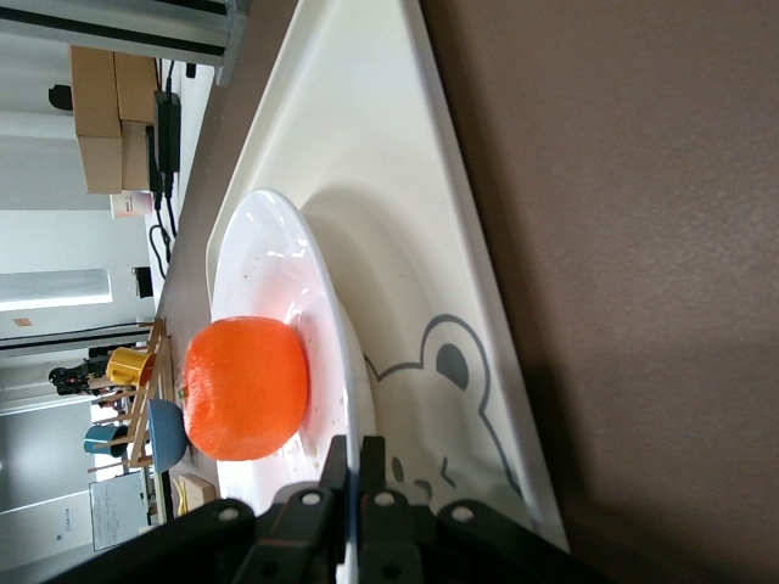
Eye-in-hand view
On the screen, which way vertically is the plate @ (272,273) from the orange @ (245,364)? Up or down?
up
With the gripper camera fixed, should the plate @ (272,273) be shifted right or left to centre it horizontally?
right
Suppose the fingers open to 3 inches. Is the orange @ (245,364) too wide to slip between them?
no
